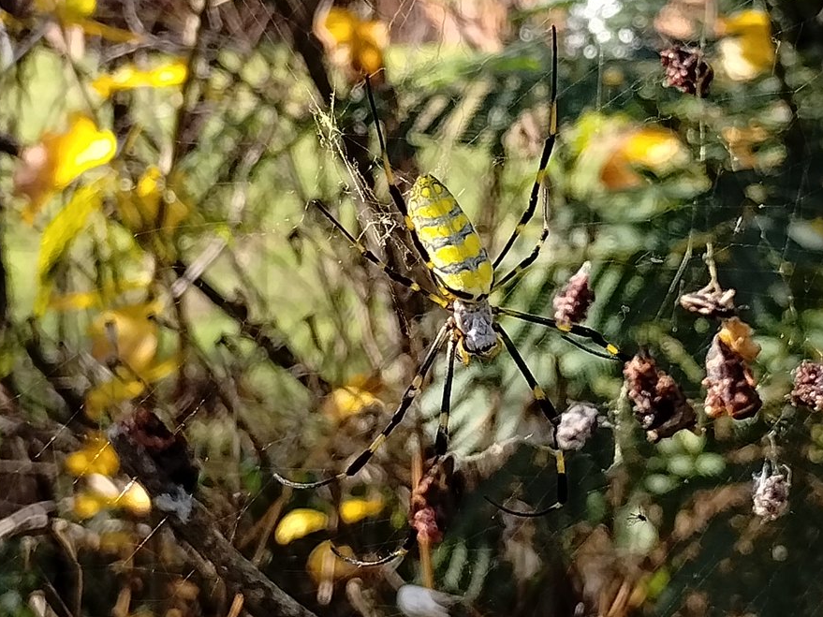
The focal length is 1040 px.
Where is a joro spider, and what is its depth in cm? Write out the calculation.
Pixel: (464, 302)
Edge pixels: (397, 558), (554, 28)
Size in the image = sqrt((554 - 397)^2 + (558 - 28)^2) = 553 px
Physical size ≈ 7.5 cm
Depth = focal length * physical size / size in the image = 1040 * 7.5 / 553 = 14.1 cm
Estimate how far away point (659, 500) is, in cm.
13.9
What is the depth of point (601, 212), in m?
0.138
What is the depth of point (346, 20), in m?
0.151
